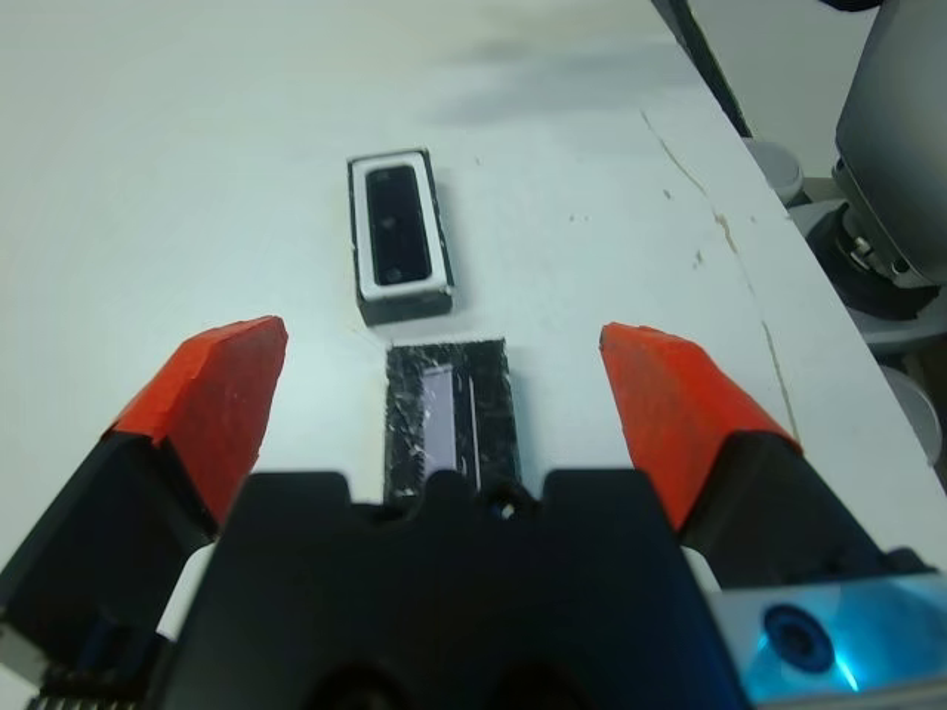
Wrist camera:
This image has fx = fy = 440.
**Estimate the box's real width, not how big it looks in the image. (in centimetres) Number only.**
5.0

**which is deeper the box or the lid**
box

